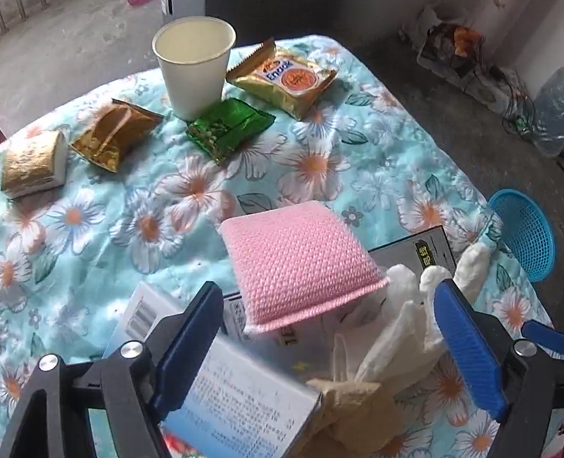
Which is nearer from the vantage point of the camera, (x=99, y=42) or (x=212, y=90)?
(x=212, y=90)

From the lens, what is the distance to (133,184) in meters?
0.26

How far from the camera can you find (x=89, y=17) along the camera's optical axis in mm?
1127

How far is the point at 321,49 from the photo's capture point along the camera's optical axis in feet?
1.23

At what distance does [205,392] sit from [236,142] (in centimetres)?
20.9

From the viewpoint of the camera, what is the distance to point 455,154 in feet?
3.22

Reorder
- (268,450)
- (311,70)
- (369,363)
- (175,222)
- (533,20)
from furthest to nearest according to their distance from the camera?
(533,20) → (311,70) → (175,222) → (369,363) → (268,450)

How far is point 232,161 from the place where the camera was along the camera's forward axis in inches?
11.11

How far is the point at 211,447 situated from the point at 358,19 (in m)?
1.41

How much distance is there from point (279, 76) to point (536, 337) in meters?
0.36

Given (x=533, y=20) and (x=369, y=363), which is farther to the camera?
(x=533, y=20)

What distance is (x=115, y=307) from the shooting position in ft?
0.72

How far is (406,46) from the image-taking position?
1.21 m

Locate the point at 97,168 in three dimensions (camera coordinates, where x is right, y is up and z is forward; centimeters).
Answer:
(-17.9, 5.3, 26.8)

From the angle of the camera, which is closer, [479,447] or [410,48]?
[479,447]

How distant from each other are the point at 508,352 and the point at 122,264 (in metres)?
0.25

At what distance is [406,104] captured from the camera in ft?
3.45

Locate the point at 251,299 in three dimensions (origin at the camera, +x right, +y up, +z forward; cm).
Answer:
(-1.7, -3.9, 17.8)

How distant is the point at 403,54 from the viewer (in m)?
1.18

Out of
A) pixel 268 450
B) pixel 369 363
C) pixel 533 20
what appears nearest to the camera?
pixel 268 450

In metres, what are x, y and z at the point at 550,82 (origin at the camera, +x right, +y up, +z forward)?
(1.126, 0.615, 0.901)

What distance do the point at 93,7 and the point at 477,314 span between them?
1.92 meters
